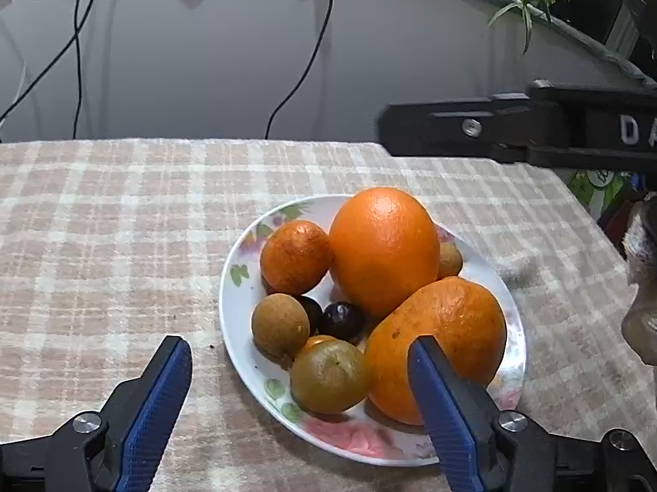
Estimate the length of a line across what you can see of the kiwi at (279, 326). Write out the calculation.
True size ≈ 2.8 cm
Edges: (261, 350), (298, 302)
Size in pixels = √((298 − 261)² + (350 − 302)²) = 61 px
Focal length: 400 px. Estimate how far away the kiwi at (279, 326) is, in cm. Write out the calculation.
Distance from the camera = focal length × true size / size in pixels = 400 × 2.8 / 61 = 18.4 cm
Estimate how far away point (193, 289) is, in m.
0.229
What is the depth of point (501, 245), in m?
0.323
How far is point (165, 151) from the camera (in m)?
0.318
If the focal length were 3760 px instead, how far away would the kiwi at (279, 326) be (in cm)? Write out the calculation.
Distance from the camera = focal length × true size / size in pixels = 3760 × 2.8 / 61 = 172.6 cm
